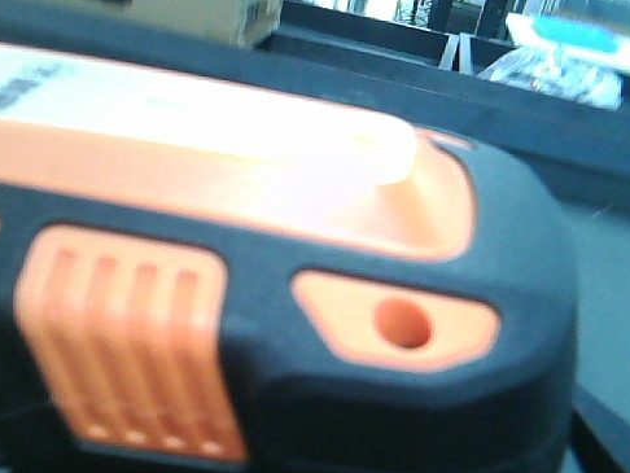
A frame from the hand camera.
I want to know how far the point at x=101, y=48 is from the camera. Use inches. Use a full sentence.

The distance from the camera to the point at x=101, y=48 is 27.4 inches.

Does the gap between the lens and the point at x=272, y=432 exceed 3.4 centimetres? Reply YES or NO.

YES

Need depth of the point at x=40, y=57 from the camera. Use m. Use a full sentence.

Looking through the camera, the point at x=40, y=57 is about 0.097 metres away.

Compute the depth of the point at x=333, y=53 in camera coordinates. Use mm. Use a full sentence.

From where the picture was taken, the point at x=333, y=53 is about 884 millimetres away.

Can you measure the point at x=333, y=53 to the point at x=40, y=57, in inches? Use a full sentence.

The vector from the point at x=333, y=53 to the point at x=40, y=57 has a length of 32.4 inches.

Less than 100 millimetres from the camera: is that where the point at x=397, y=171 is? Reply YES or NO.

YES

